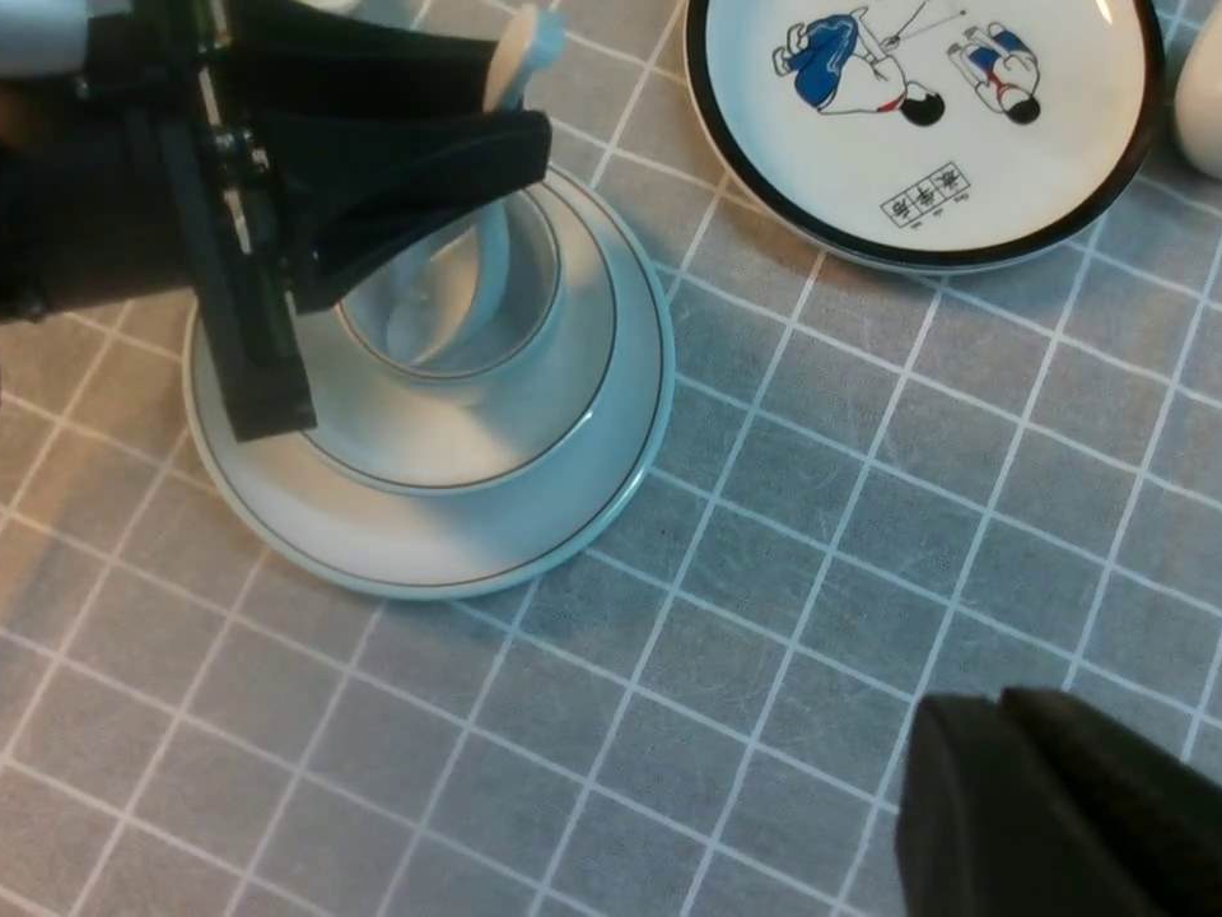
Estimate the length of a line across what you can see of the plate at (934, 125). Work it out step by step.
Physical size ≈ 17.4 cm
Edges: (709, 135), (1153, 135)
Apparent size = 1153 − 709 = 444 px
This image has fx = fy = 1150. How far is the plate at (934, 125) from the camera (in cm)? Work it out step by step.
Distance = focal length × physical size ÷ apparent size = 1150 × 17.4 ÷ 444 = 45.1 cm
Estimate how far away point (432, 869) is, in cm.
40.8
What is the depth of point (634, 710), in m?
0.422
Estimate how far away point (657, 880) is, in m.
0.409
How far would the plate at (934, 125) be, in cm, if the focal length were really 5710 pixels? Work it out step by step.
Distance = focal length × physical size ÷ apparent size = 5710 × 17.4 ÷ 444 = 223.8 cm
